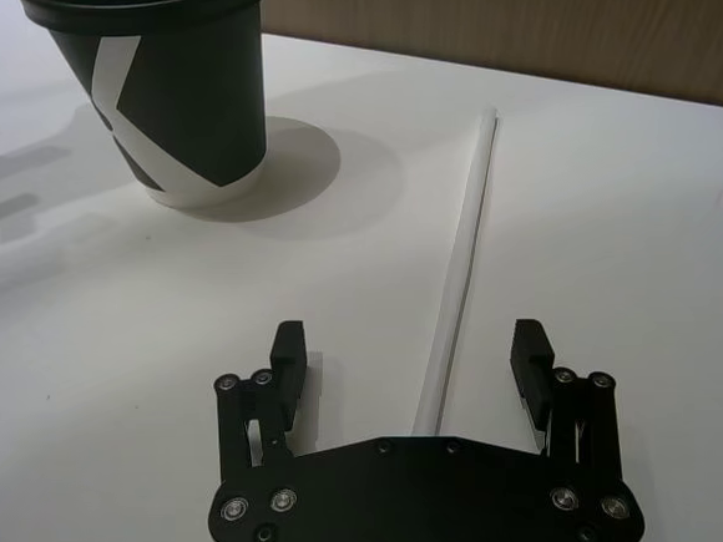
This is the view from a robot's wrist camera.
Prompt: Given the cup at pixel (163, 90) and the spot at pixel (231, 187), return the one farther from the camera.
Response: The spot at pixel (231, 187).

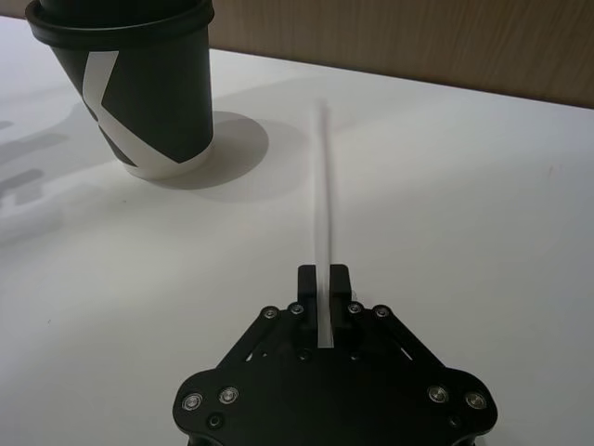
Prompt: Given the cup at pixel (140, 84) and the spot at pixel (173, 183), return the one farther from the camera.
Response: The spot at pixel (173, 183).

